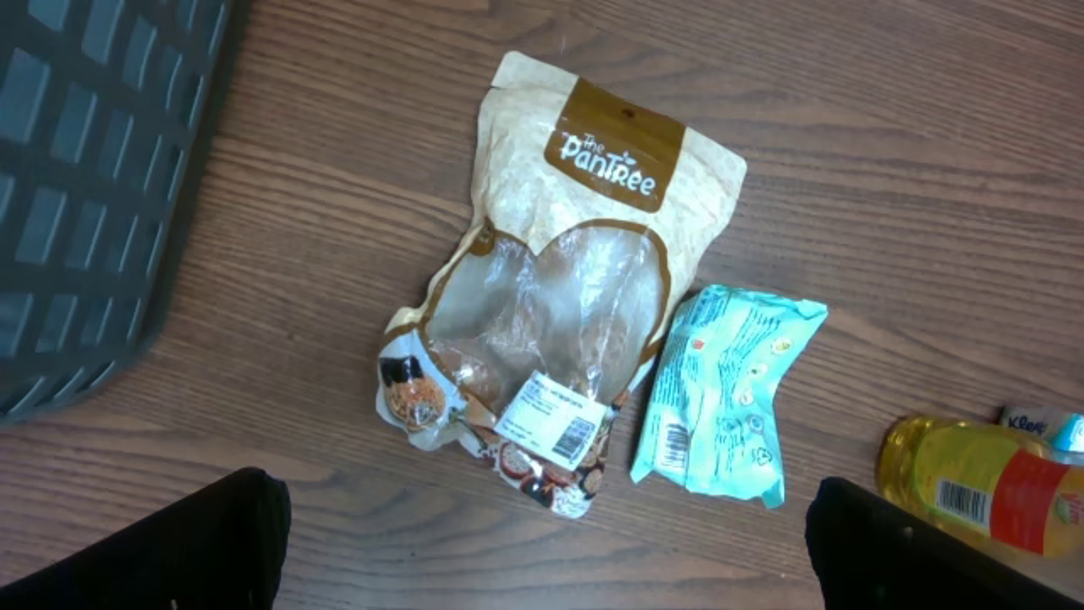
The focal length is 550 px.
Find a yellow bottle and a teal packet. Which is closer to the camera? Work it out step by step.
Yellow bottle: pixel (983, 483), depth ≈ 26.8 cm
Teal packet: pixel (729, 399), depth ≈ 29.8 cm
Comparison: 26.8 < 29.8
Answer: yellow bottle
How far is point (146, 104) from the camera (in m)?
0.219
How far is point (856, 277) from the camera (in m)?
0.333
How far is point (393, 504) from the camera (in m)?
0.305
